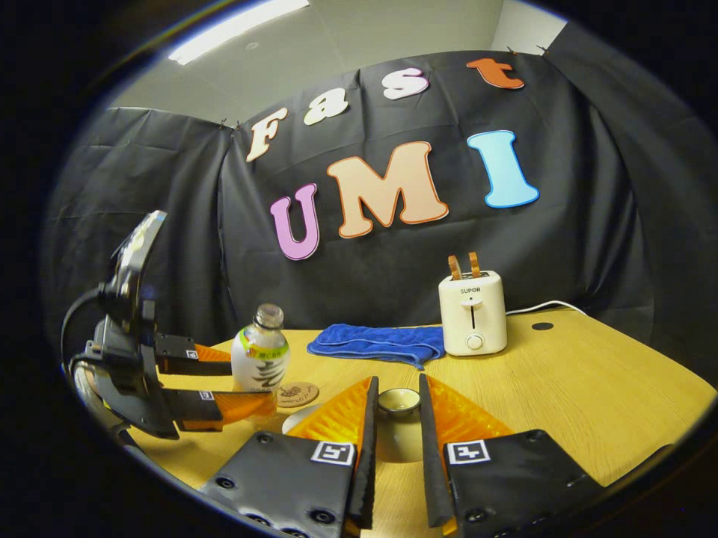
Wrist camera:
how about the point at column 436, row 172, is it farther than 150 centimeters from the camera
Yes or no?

no

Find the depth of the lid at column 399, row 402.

approximately 11.4 centimeters

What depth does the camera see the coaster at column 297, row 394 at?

approximately 35.5 centimeters

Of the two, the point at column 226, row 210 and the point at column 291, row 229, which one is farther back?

the point at column 226, row 210

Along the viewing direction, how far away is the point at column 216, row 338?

approximately 105.7 centimeters

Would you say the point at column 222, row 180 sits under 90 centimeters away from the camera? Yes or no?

no

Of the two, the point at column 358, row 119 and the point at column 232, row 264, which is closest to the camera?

the point at column 358, row 119

